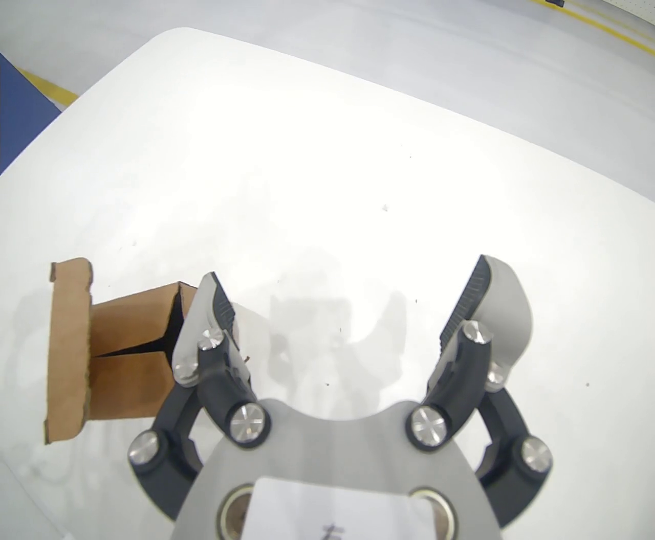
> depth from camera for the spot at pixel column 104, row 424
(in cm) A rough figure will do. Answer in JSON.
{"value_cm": 20}
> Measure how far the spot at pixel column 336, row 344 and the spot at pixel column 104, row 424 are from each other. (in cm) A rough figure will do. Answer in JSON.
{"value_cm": 22}
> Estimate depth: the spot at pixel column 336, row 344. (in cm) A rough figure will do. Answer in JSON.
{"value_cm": 22}
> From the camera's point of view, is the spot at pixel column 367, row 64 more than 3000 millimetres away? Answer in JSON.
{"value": false}
